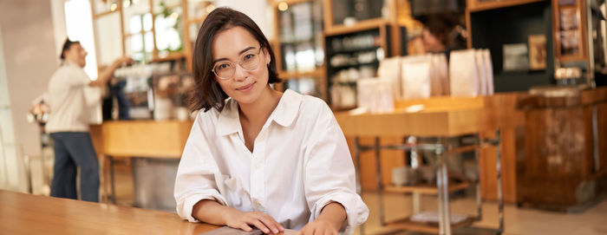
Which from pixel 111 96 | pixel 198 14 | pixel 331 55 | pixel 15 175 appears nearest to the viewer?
pixel 15 175

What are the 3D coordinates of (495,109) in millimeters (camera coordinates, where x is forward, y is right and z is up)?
(3330, 1150, 47)

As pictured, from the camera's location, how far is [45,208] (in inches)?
60.5

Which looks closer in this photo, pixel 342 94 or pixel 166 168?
pixel 166 168

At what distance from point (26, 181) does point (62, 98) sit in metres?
0.55

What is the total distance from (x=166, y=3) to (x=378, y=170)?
6.93ft

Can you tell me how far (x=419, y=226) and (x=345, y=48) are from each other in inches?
125

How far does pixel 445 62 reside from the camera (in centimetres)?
376

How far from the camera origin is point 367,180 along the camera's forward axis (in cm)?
582

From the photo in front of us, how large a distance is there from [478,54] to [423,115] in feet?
2.89

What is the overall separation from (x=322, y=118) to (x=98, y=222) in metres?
0.59

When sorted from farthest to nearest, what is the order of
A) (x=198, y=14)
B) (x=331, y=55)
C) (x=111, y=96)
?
(x=331, y=55) > (x=198, y=14) > (x=111, y=96)

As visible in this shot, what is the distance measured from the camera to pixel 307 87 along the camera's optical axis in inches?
265

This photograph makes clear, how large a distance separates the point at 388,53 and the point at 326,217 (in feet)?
15.2

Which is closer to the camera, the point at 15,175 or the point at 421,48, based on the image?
the point at 15,175

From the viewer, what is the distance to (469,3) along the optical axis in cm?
517

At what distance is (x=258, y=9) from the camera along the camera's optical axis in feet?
12.6

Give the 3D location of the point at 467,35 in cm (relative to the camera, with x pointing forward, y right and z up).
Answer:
(525, 155, 77)

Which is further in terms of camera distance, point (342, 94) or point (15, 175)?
point (342, 94)

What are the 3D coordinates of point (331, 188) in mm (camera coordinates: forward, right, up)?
(1352, 68, -173)

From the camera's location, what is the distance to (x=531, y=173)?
14.7 ft

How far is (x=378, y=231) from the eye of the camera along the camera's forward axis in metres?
3.82

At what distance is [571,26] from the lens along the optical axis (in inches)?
184
